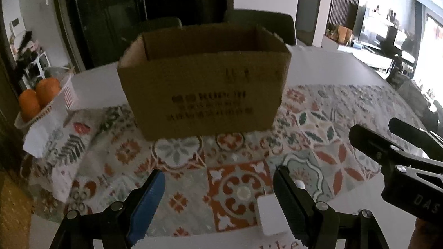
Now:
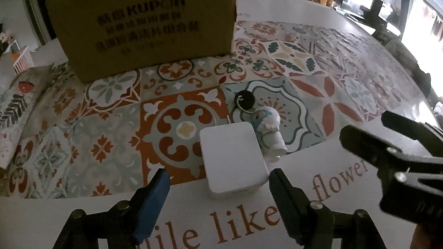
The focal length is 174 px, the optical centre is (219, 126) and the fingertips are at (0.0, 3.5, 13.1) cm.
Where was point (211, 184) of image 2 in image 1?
[264, 231]
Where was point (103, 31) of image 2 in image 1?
[175, 107]
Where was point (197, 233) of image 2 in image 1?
out of view
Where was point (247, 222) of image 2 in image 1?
out of view
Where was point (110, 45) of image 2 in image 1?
[180, 118]
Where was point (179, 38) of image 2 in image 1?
[235, 118]
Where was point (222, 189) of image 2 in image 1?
[270, 233]
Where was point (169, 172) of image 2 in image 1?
[233, 222]
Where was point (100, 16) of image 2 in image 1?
[175, 96]
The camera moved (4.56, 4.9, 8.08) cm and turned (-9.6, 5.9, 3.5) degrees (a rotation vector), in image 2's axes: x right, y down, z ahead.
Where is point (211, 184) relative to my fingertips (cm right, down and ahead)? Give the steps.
Same point in image 1: (264, 231)
Lens distortion: too large to triangulate
Depth by eye ≈ 11.3 cm
Right of the camera = (x - centre x) · depth / focal length = (211 - 219) · 11.3 / 174 = -0.5 cm
Down from the camera = (y - centre y) · depth / focal length = (184 - 126) · 11.3 / 174 = 3.8 cm
Offset = (right, down, depth) - fingertips = (-0.5, 3.8, 11.3) - (0.0, 3.5, 13.1) = (-0.5, 0.3, -1.8) cm
Between the fingers? yes
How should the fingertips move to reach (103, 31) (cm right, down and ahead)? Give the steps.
Same point in image 1: (175, 107)
Lens distortion: too large to triangulate
Depth by eye ≈ 14.5 cm
Right of the camera ≈ -13.4 cm
Down from the camera ≈ -11.0 cm
Offset = (right, down, depth) - fingertips = (-13.4, -11.0, 14.5) - (0.0, 3.5, 13.1) = (-13.4, -14.5, 1.4) cm
Between the fingers? no
